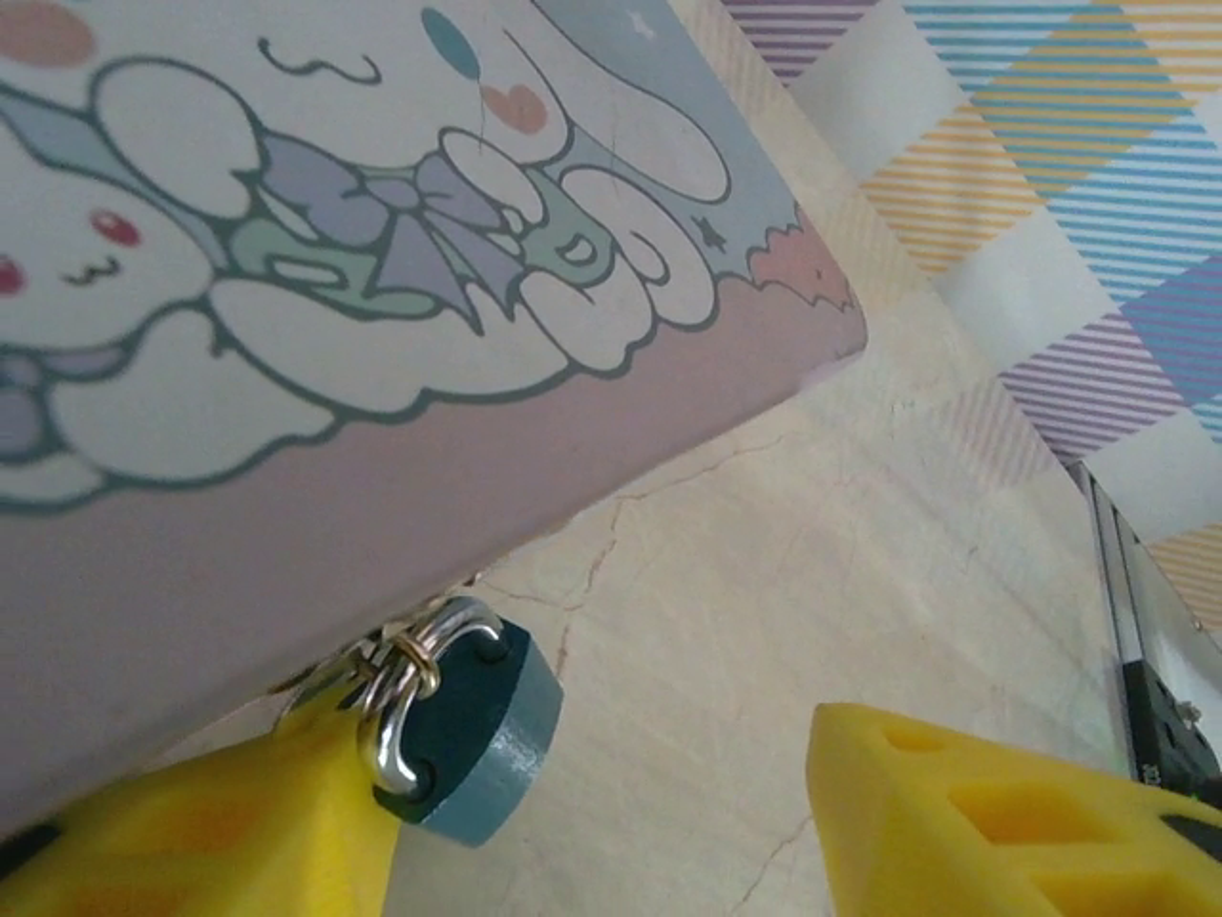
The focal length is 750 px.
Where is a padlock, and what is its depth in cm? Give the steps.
Position in the image: (455, 744)
Edges: (413, 821), (501, 620)
Size in pixels = √((501 - 413)² + (821 - 620)²) = 219 px
Actual size ≈ 2.4 cm
Distance = focal length · actual size / size in pixels = 750 · 2.4 / 219 = 8.2 cm
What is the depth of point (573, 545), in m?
0.159
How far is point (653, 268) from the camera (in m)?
0.078
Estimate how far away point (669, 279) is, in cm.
7.8
